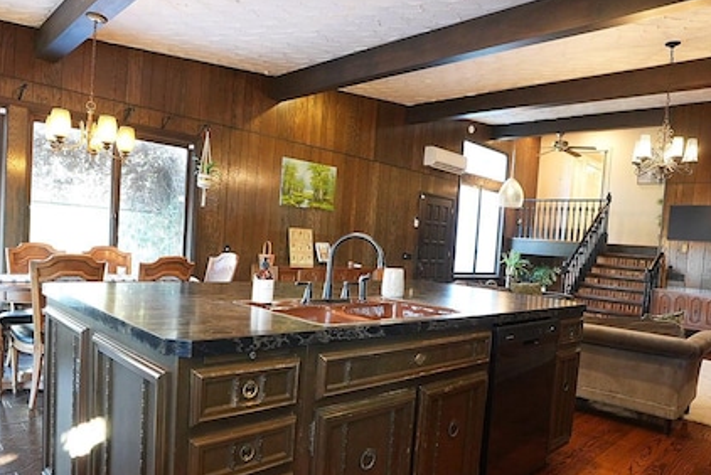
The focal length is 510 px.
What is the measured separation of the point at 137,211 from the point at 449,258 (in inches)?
205

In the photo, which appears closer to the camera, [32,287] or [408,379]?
[408,379]

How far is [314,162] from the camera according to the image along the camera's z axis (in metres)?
6.94

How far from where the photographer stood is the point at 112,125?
14.0 ft

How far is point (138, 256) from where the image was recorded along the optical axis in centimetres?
573

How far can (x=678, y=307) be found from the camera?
7.55m

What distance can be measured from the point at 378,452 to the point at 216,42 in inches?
182

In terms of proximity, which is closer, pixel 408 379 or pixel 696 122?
pixel 408 379

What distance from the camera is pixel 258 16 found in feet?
14.9

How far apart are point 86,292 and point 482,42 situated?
3.61 metres

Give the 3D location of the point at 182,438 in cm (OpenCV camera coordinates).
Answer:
(-46, 54, 133)

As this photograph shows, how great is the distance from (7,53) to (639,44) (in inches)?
233

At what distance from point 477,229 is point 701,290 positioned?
3.74m

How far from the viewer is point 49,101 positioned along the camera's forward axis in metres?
5.03

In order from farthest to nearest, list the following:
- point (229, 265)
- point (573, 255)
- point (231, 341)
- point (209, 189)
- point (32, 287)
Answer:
point (573, 255) → point (209, 189) → point (229, 265) → point (32, 287) → point (231, 341)

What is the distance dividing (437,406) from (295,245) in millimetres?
4921

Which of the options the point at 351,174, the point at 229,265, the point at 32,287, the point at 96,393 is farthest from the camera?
the point at 351,174

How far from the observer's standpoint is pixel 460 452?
217 centimetres

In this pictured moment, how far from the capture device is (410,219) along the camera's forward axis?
27.0ft

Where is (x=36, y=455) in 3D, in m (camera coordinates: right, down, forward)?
(-1.72, 1.18, 2.71)

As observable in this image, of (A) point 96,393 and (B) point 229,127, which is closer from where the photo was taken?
(A) point 96,393

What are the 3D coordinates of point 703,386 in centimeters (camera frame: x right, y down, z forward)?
(358, 154, 507)

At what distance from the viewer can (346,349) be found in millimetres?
1679
